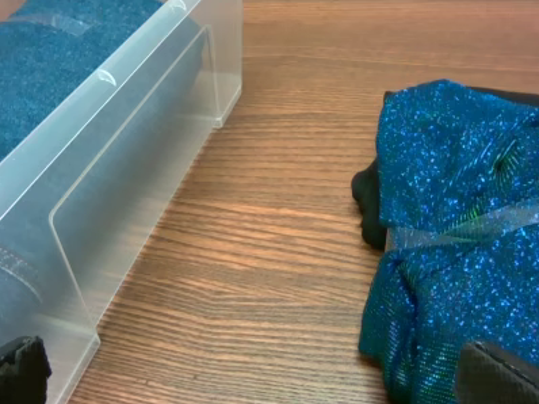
Which side of centre, right or left, is the only one the part of the container seen at (81, 187) is absent from?
Right.
Pushing the container seen at (81, 187) rightward: does that bring it nearer the image centre?
Yes.
